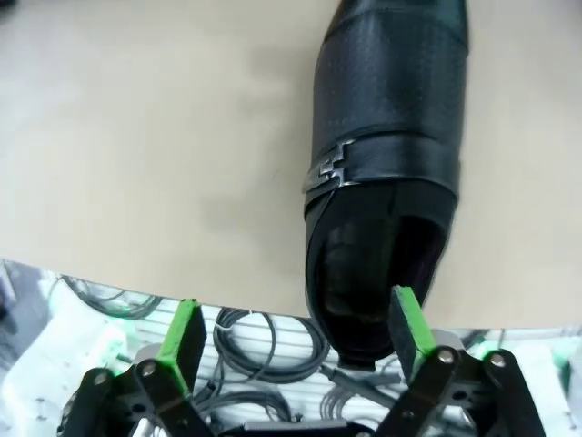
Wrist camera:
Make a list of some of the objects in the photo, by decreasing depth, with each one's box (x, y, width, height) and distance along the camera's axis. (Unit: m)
coiled black cable: [196, 391, 96, 31]; 0.546 m
coiled black cable: [57, 275, 105, 45]; 0.513 m
coiled black cable: [213, 309, 117, 75]; 0.500 m
black leather shoe: [304, 0, 164, 369]; 0.145 m

